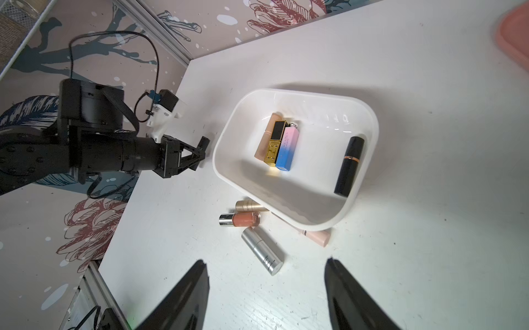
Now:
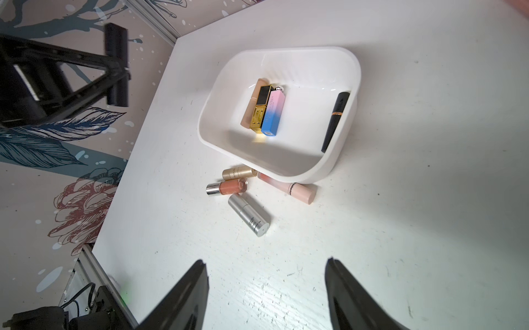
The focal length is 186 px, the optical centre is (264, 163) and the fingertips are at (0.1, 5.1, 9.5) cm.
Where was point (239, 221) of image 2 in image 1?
[251, 256]
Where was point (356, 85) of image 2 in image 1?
[375, 137]
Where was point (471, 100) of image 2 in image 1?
[485, 157]
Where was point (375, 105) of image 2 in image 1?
[389, 151]
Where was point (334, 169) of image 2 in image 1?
[349, 212]
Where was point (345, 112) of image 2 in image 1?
[364, 163]
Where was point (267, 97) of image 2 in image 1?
[281, 133]
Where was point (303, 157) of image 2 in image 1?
[316, 197]
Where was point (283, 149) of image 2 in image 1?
[297, 185]
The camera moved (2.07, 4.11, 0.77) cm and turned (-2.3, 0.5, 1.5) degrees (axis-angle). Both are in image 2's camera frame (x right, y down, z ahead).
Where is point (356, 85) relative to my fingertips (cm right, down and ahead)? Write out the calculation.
Same point in image 1: (375, 137)
Lens distortion: small, but non-square pixels can throw off triangulation
Depth by eye ≈ 19.2 cm
Right of the camera ≈ 9.5 cm
Down from the camera ≈ -7.5 cm
Offset = (right, down, depth) − fingertips = (9.5, -7.5, 19.2) − (0.1, 5.1, 9.5) = (9.4, -12.6, 9.7) cm
If I closed now, would that point be between the fingertips? no
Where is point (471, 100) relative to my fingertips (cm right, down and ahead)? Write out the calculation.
Same point in image 1: (485, 157)
Lens distortion: small, but non-square pixels can throw off triangulation
Depth by eye ≈ 19.3 cm
Right of the camera ≈ 21.5 cm
Down from the camera ≈ -6.1 cm
Offset = (right, down, depth) − fingertips = (21.5, -6.1, 19.3) − (0.1, 5.1, 9.5) = (21.4, -11.2, 9.8) cm
If I closed now, would that point be between the fingertips? no
